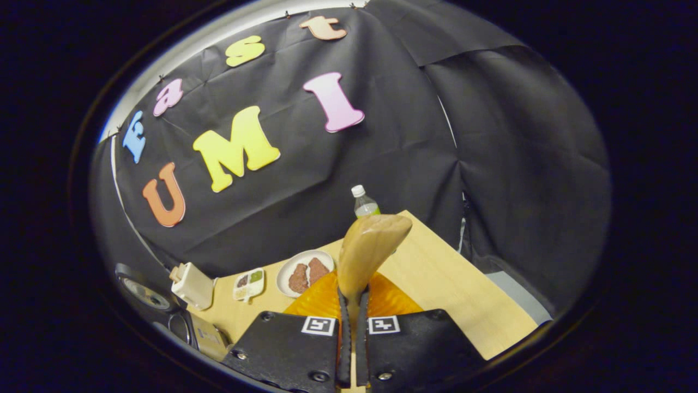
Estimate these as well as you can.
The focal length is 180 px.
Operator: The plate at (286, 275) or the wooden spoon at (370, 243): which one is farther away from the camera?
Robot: the plate
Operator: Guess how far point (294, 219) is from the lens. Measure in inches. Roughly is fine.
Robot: approx. 27 inches
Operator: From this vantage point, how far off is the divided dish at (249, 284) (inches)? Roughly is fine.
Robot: approx. 19 inches
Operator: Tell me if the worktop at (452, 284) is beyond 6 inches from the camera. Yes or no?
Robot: yes
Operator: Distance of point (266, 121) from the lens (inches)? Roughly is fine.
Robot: approx. 22 inches
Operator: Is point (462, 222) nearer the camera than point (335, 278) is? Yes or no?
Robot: no
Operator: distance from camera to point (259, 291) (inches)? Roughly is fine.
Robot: approx. 17 inches
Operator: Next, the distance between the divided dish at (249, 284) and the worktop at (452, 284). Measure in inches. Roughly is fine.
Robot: approx. 25 inches
